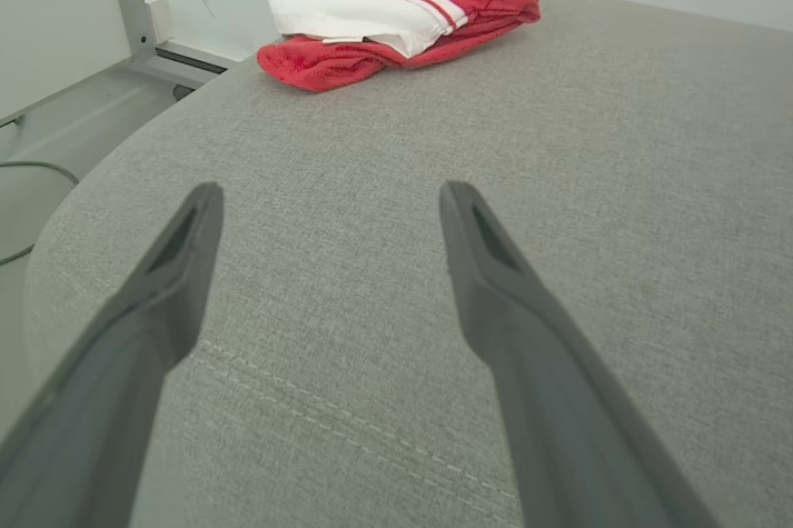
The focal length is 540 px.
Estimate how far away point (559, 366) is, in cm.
7.3
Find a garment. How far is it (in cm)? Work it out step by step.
Position in the image: (415, 0)
Opposite edges: (278, 24), (538, 0)
Size in the image = √((538 − 278)² + (24 − 0)²) = 261 px
True size ≈ 18.4 cm
Depth = focal length × true size / size in the image = 540 × 18.4 / 261 = 38.1 cm
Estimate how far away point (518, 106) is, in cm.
33.2
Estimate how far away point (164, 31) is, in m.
1.062
